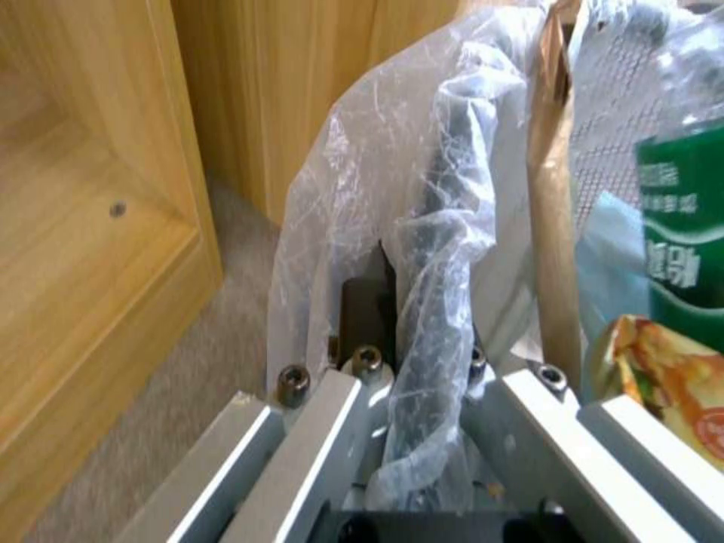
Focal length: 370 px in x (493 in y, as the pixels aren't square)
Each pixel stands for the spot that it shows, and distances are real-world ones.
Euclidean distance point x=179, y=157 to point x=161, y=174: 4.9 centimeters
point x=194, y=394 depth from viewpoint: 38.7 centimeters
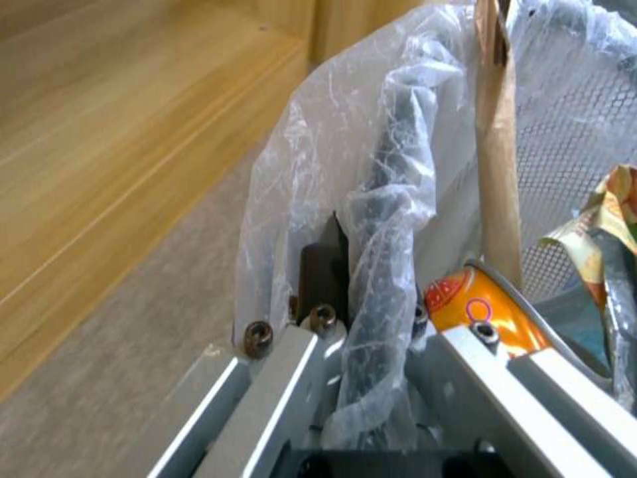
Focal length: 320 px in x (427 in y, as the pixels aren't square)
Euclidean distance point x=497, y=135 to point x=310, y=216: 9.0 centimeters
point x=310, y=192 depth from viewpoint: 14.4 centimeters
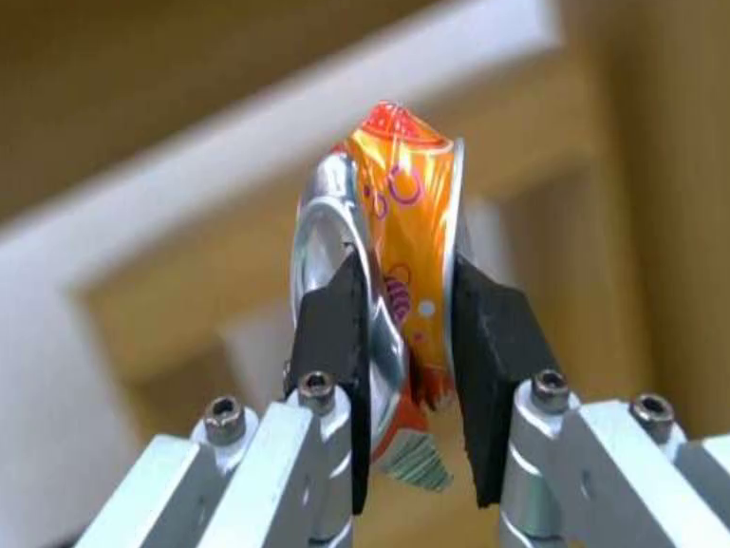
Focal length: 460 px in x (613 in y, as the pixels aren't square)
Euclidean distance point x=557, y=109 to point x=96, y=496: 113.9 centimeters
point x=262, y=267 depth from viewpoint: 43.3 centimeters
